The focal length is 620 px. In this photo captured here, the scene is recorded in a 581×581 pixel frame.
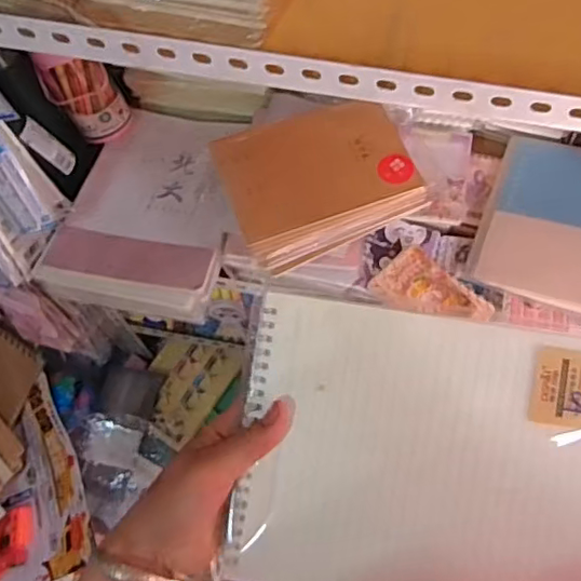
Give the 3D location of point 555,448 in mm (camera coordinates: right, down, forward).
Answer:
(160, 95, 364)

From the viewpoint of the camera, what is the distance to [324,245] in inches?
26.34

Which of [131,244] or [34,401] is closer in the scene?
[131,244]

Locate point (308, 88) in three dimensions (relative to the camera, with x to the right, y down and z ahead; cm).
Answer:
(1.2, -13.6, 41.0)

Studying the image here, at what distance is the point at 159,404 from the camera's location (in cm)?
110.2

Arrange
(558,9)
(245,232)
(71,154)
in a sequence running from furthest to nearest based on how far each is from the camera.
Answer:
(71,154) → (245,232) → (558,9)

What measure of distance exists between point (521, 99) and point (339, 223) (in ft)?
0.991

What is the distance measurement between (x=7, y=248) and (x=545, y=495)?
1.840 ft

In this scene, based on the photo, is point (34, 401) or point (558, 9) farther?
point (34, 401)

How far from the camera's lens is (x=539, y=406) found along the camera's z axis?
366 millimetres

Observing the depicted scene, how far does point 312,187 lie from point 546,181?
301mm

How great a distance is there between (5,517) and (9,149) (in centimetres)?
67.8

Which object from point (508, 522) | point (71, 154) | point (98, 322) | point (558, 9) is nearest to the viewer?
point (508, 522)

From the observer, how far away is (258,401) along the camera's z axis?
38.3 centimetres

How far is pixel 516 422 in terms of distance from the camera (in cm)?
36.8

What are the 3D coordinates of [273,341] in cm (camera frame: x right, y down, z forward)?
(-1.0, 3.1, 38.1)

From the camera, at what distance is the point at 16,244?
67.4 centimetres

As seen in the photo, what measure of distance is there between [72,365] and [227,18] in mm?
836

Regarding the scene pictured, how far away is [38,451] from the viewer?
1045 mm

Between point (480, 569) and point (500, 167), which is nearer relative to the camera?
point (480, 569)

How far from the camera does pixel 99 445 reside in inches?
41.08

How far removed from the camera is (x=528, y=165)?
754mm

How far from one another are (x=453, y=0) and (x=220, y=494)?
385 mm
